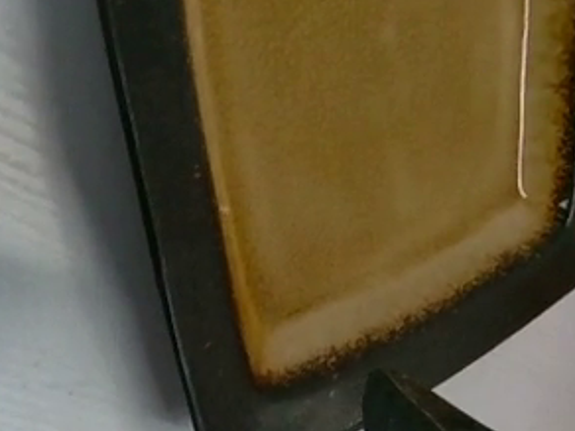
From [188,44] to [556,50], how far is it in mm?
156

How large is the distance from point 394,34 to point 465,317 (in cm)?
9.7

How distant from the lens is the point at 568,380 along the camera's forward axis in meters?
0.369

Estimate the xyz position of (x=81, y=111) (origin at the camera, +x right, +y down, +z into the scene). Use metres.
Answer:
(-0.049, -0.025, 0.184)

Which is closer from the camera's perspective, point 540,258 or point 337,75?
point 337,75

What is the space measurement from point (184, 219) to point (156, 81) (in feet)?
0.106

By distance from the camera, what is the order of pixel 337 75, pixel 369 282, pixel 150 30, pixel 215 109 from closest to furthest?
1. pixel 150 30
2. pixel 215 109
3. pixel 337 75
4. pixel 369 282

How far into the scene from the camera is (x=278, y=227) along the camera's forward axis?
22.0 cm

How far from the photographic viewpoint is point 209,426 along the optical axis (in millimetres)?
195

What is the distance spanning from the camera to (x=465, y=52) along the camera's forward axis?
26.3 cm

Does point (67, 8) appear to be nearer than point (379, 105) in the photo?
Yes

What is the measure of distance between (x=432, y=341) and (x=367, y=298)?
0.095ft

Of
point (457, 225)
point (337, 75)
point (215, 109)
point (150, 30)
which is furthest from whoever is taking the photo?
point (457, 225)

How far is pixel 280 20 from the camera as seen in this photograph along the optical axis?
0.686ft

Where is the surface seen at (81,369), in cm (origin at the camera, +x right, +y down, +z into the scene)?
(-5.3, 4.0, 19.4)

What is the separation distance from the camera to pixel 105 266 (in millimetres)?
194

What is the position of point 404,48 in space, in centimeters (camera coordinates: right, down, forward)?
(3.4, -5.0, 24.4)

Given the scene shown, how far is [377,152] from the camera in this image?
0.796 ft

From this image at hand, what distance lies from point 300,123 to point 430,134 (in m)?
0.057

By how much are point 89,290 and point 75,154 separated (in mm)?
35

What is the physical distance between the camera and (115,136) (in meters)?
0.191

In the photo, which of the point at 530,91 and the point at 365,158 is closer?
the point at 365,158

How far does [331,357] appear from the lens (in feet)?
0.756
